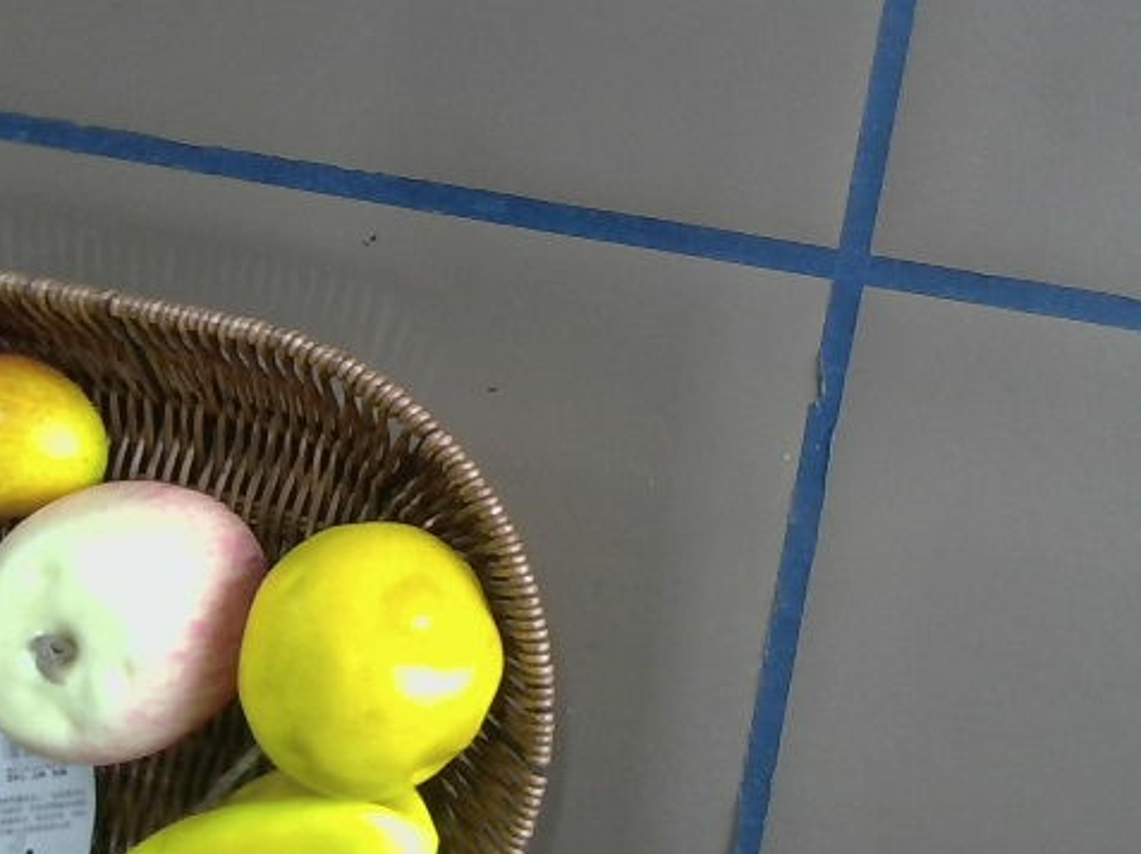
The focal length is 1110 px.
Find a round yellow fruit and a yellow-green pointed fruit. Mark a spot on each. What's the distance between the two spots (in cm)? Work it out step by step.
Round yellow fruit: at (374, 651), depth ≈ 29.6 cm
Yellow-green pointed fruit: at (283, 848), depth ≈ 30.4 cm
Offset in the image plane ≈ 6.3 cm
Depth offset = 30.4 − 29.6 = 0.8 cm
Distance = √(offset in the image plane² + depth offset²) = √(6.3² + 0.8²) = 6.4 cm
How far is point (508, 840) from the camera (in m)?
0.326
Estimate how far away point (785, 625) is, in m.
0.359
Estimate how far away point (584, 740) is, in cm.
36.6
